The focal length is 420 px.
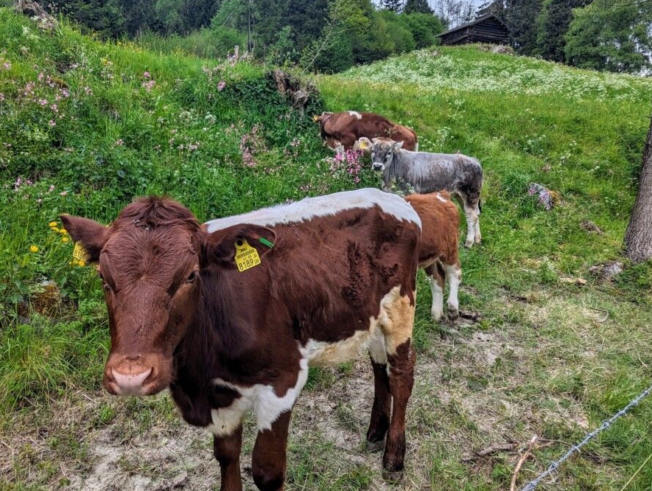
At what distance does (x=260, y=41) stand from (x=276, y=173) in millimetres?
38687

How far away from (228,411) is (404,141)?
897 centimetres

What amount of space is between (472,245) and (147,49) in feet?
30.9

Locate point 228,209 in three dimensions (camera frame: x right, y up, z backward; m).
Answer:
(-1.41, 0.53, -5.88)

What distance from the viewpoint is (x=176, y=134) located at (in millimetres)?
6797

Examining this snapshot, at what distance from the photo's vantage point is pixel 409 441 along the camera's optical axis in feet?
12.6

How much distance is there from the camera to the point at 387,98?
13967 mm

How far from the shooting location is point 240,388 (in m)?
2.42

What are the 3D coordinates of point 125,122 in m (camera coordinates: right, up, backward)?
(-3.35, 2.07, -6.56)

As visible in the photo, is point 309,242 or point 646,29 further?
point 646,29

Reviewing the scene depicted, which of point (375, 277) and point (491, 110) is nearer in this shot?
point (375, 277)

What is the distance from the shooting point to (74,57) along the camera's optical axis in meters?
7.44

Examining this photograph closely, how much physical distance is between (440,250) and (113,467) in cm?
417

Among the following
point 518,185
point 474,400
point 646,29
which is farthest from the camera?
point 646,29

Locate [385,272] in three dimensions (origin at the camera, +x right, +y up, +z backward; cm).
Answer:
(42, -18, -317)

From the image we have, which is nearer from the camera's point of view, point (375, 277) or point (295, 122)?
point (375, 277)

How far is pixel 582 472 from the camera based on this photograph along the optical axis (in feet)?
11.7

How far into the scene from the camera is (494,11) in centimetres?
7806

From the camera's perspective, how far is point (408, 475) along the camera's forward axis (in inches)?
138

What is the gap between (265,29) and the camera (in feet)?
138

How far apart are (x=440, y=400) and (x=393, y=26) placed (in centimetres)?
6226

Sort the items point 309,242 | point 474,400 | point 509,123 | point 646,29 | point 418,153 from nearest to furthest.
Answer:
1. point 309,242
2. point 474,400
3. point 418,153
4. point 509,123
5. point 646,29

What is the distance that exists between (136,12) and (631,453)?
52879mm
